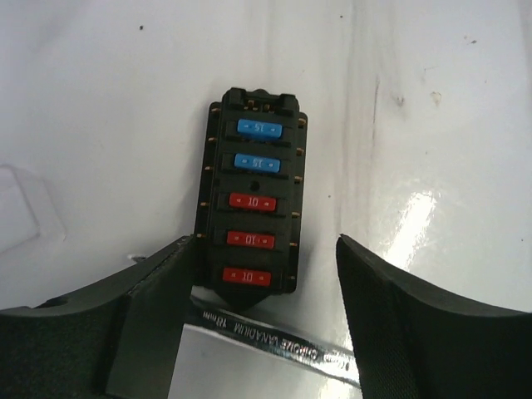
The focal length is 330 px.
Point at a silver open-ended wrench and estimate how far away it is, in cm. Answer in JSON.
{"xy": [274, 342], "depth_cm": 15.7}
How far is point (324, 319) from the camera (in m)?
0.166
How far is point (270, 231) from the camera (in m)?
0.141
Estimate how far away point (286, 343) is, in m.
0.158
